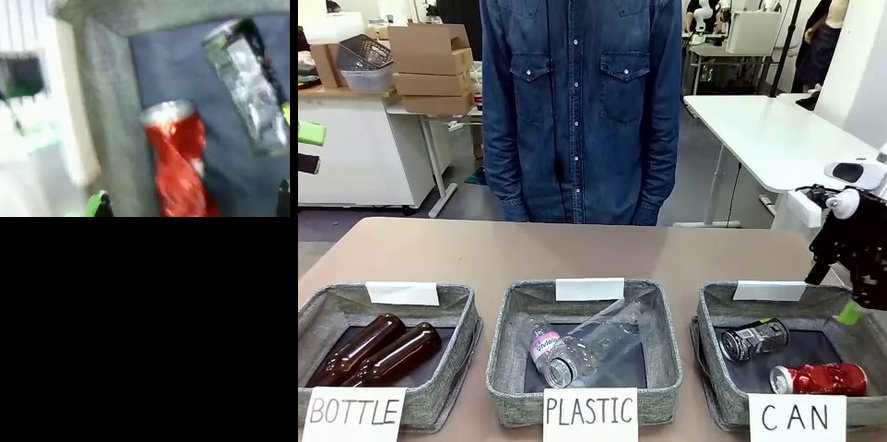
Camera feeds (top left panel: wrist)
<question>how big is the black-and-silver can at (249, 84) lengthwise
Answer in a sentence.</question>
<answer>In the real world, the longest dimension of the black-and-silver can at (249, 84) is about 12.7 cm.</answer>
